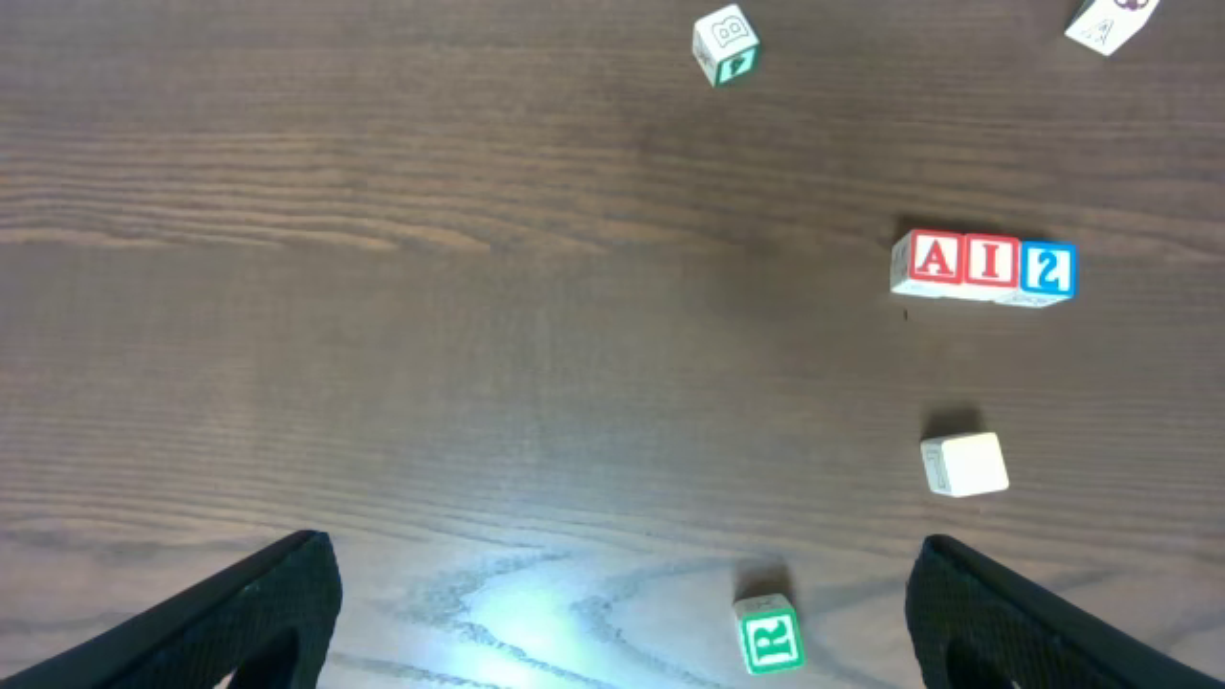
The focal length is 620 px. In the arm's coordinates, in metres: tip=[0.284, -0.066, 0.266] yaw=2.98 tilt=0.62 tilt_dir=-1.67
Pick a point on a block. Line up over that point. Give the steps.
Block: pixel (963, 458)
Spot straight below the gripper: (634, 479)
Gap right in the image ≈ 0.175 m
Gap up in the image ≈ 0.014 m
Image right, in the arm's axes = (cos(yaw), sin(yaw)) = (cos(2.98), sin(2.98)) = (-0.987, 0.161)
Image up, in the arm's axes = (-sin(yaw), cos(yaw)) = (-0.161, -0.987)
Move = gap right × image right + gap up × image up = 0.175 × (-0.987, 0.161) + 0.014 × (-0.161, -0.987) = (-0.175, 0.014) m
New position = tip + move = (0.284, -0.066) + (-0.175, 0.014) = (0.109, -0.052) m
Length of the move = √((-0.175)² + 0.014²) = 0.176 m
Lined up to begin with (within 0.02 m)? 0.176 ≥ 0.02, so no
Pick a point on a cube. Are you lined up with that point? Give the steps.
Cube: pixel (772, 642)
Spot straight below the gripper: (634, 479)
Gap right in the image ≈ 0.072 m
Gap up in the image ≈ -0.079 m
Image right, in the arm's axes = (cos(yaw), sin(yaw)) = (cos(2.98), sin(2.98)) = (-0.987, 0.161)
Image up, in the arm's axes = (-sin(yaw), cos(yaw)) = (-0.161, -0.987)
Move = gap right × image right + gap up × image up = 0.072 × (-0.987, 0.161) + (-0.079) × (-0.161, -0.987) = (-0.058, 0.090) m
New position = tip + move = (0.284, -0.066) + (-0.058, 0.090) = (0.226, 0.024) m
Length of the move = √((-0.058)² + 0.090²) = 0.107 m
Lined up (within 0.02 m)? 0.107 ≥ 0.02, so no
